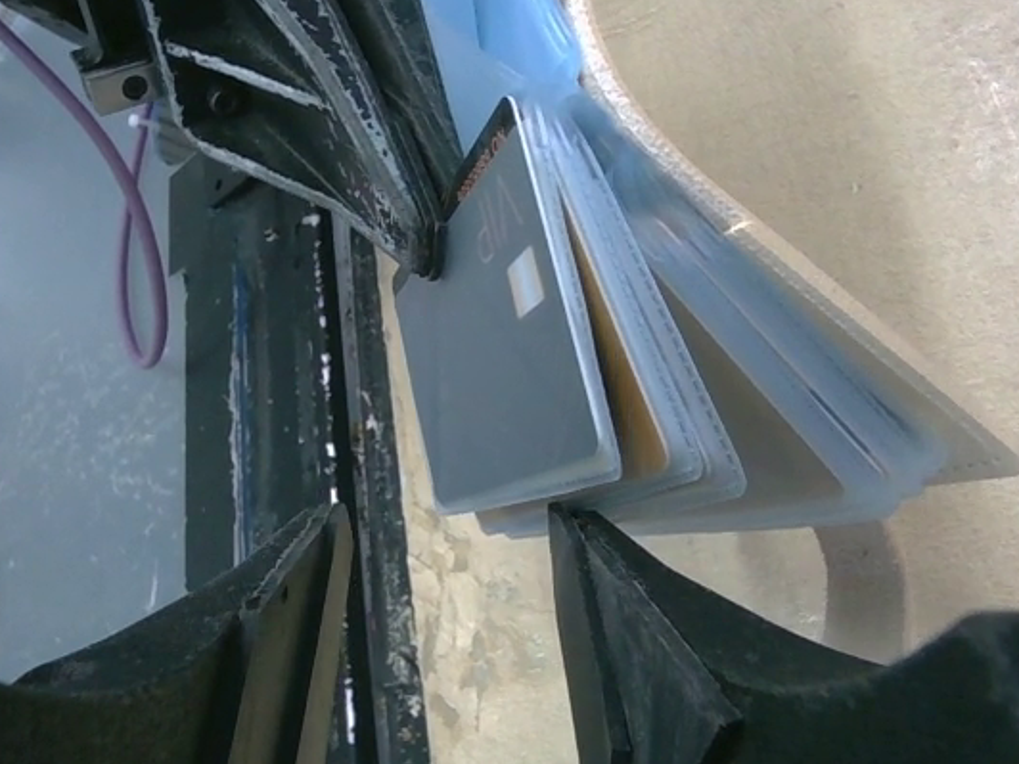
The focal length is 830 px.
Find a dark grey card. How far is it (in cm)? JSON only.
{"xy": [495, 320], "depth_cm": 14.1}
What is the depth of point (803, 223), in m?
0.227
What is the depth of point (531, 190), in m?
0.122
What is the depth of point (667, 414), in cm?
11.5
